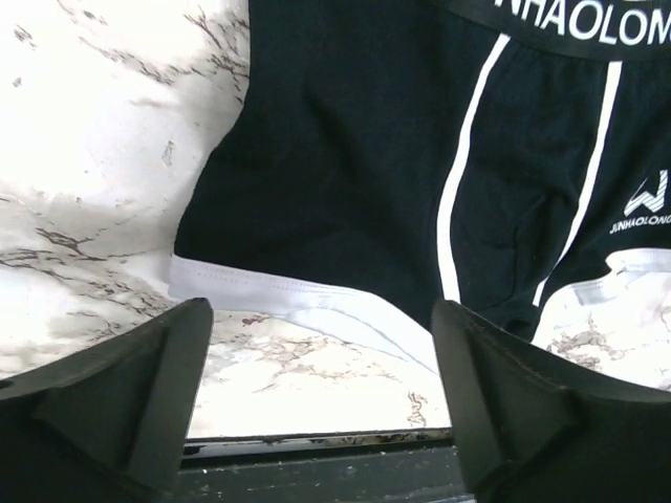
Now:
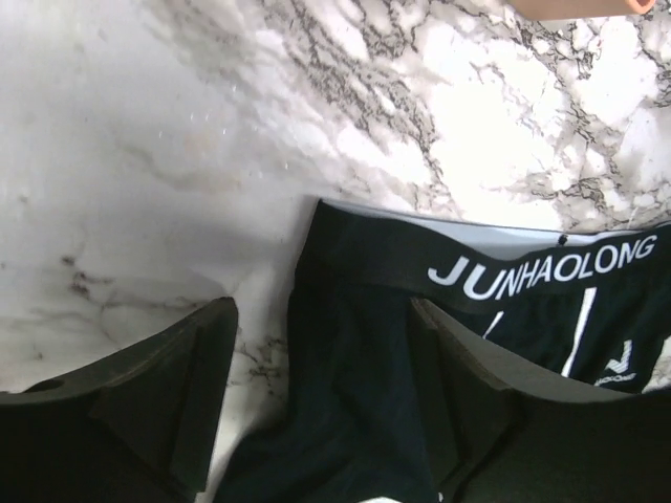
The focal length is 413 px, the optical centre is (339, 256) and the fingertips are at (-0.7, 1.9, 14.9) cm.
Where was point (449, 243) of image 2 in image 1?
out of view
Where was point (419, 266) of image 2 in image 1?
out of view
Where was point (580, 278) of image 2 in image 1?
[601, 41]
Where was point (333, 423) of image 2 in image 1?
[313, 162]
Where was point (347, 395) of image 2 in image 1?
[326, 112]
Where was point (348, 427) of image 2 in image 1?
[331, 174]
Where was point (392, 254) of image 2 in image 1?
out of view
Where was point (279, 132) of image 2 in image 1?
out of view
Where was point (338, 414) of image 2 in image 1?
[320, 145]
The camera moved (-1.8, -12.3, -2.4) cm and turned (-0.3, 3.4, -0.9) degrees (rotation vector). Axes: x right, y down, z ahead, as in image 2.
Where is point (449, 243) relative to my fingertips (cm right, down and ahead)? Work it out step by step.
In image 1: out of view, so can't triangulate
Depth by eye: about 17.4 cm
Right of the camera = (x - centre x) * depth / focal length = (449 - 339) * 17.4 / 413 = 4.6 cm
Down from the camera = (y - centre y) * depth / focal length = (243 - 256) * 17.4 / 413 = -0.5 cm
Offset = (right, down, depth) - fingertips = (4.6, -0.5, 17.4) - (-0.7, 1.9, 14.9) = (5.3, -2.4, 2.5) cm
Between the fingers? no
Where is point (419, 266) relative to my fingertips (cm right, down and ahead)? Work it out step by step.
In image 1: out of view, so can't triangulate
Depth by eye: about 17.5 cm
Right of the camera = (x - centre x) * depth / focal length = (419 - 339) * 17.5 / 413 = 3.4 cm
Down from the camera = (y - centre y) * depth / focal length = (266 - 256) * 17.5 / 413 = 0.4 cm
Offset = (right, down, depth) - fingertips = (3.4, 0.4, 17.5) - (-0.7, 1.9, 14.9) = (4.1, -1.5, 2.6) cm
Between the fingers? no
